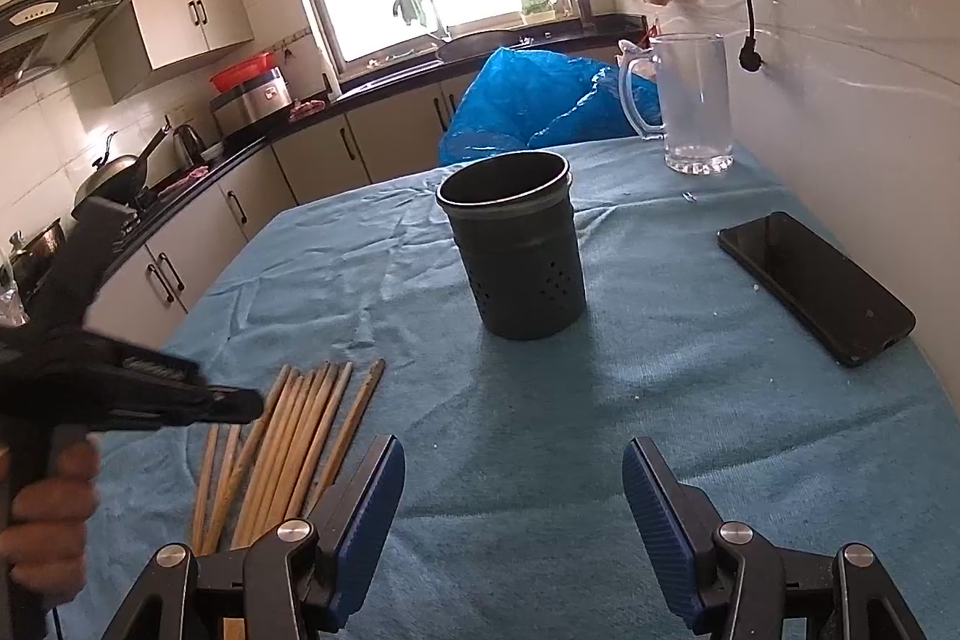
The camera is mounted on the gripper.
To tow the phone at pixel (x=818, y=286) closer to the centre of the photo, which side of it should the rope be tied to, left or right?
left
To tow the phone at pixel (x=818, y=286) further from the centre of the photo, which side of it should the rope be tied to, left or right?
right
